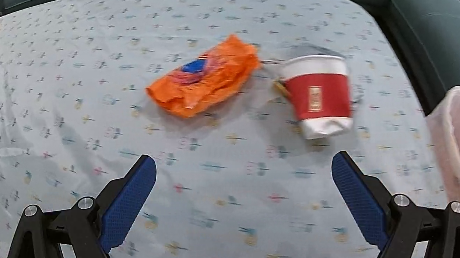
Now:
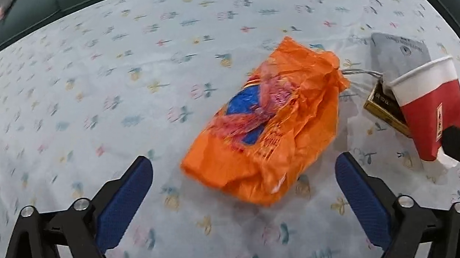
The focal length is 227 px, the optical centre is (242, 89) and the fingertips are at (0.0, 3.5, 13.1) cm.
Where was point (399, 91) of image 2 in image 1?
[285, 71]
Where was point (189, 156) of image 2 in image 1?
[152, 85]
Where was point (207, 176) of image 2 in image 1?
[158, 96]
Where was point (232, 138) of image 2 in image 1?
[179, 84]
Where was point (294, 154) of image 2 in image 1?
[208, 95]
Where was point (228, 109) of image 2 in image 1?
[182, 68]
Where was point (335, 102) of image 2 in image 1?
[247, 75]
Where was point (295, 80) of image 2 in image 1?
[228, 59]
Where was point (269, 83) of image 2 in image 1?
[212, 60]
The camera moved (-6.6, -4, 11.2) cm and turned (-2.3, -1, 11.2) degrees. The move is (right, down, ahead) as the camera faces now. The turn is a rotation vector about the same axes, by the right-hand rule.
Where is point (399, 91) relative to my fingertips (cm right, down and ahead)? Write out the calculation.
Match in image 1: (285, 71)
Lens distortion: too large to triangulate
Depth by eye ≈ 13.6 cm
Right of the camera ≈ 11.4 cm
Down from the camera ≈ 0.1 cm
From the fingertips = (right, down, depth) - fingertips = (11.4, 0.1, 13.6) - (0.0, 3.5, 13.1) = (11.4, -3.4, 0.5) cm
Between the fingers? no
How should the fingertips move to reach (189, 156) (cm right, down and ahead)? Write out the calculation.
Match in image 1: (152, 85)
Lens distortion: small
Corrected for the turn = (152, 85) rotated by (2.3, 1, -11.2) degrees = (157, 93)
Disparity in y = 93 - 156 = -63 px
Pixels from centre = 93 - 89 = 4 px
Depth = (focal length · move down - pixels from centre · move ahead) / disparity = (227 · (-4) - 4 · 11.2) / (-63) = (-908 - 44.8) / (-63) = -952.8 / (-63) = 15.1 cm
Right of the camera ≈ -3.7 cm
Down from the camera ≈ 4.7 cm
From the fingertips = (right, down, depth) - fingertips = (-3.7, 4.7, 15.1) - (0.0, 3.5, 13.1) = (-3.7, 1.2, 2.0) cm
Between the fingers? no
